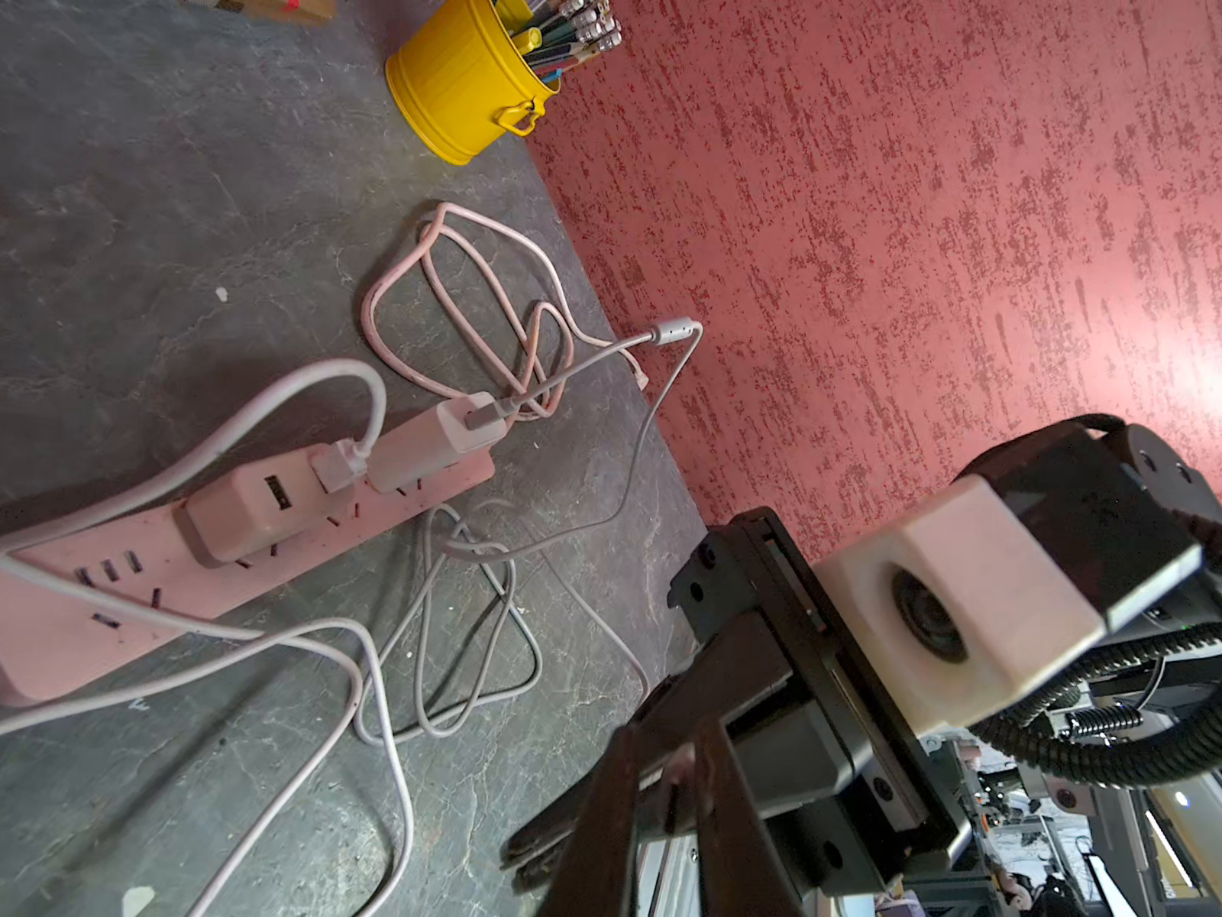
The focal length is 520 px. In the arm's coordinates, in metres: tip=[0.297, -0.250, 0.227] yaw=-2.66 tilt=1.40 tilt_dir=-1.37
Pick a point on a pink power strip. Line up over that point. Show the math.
Pink power strip: pixel (65, 641)
Going straight down, the gripper lands at: (124, 861)
Error right in the image ≈ -0.055 m
Error up in the image ≈ 0.043 m
Image right, in the arm's axes = (cos(yaw), sin(yaw)) = (cos(-2.66), sin(-2.66)) = (-0.886, -0.463)
Image up, in the arm's axes = (-sin(yaw), cos(yaw)) = (0.463, -0.886)
Move = error right · image right + error up · image up = -0.055 · (-0.886, -0.463) + 0.043 · (0.463, -0.886) = (0.069, -0.013) m
Target = tip + move = (0.297, -0.250) + (0.069, -0.013) = (0.366, -0.263) m
Length of the move = √(0.069² + (-0.013)²) = 0.070 m
Lined up already (within 0.02 m)? 0.070 ≥ 0.02, so no
